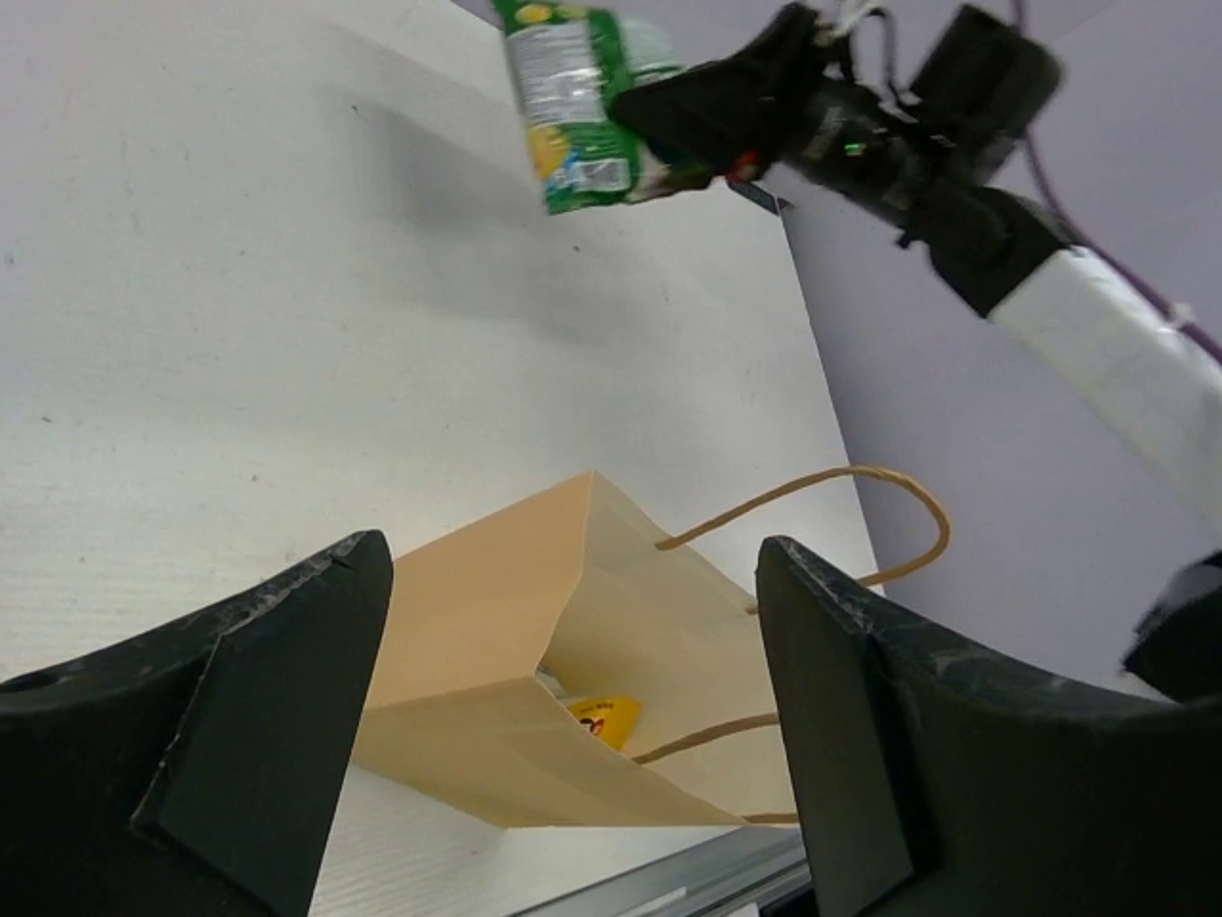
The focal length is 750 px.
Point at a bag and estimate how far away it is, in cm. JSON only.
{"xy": [566, 581], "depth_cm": 24.9}
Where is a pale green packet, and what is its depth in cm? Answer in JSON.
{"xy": [575, 56], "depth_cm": 44.6}
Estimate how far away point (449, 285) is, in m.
0.536
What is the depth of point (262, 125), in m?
0.473
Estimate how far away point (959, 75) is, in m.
0.414
